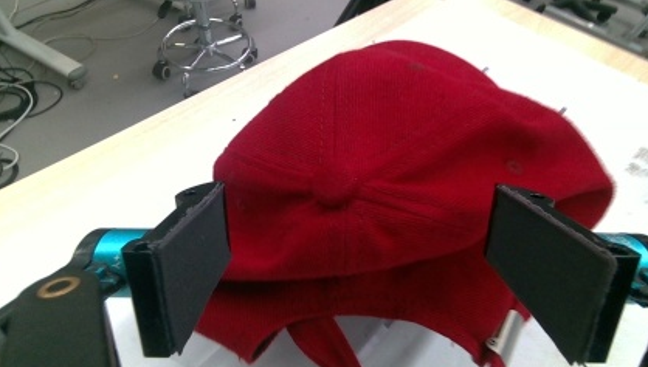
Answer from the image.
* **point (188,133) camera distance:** 11.9 inches.
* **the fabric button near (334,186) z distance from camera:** 4.4 inches.
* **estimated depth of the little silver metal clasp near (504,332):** 5.4 inches.
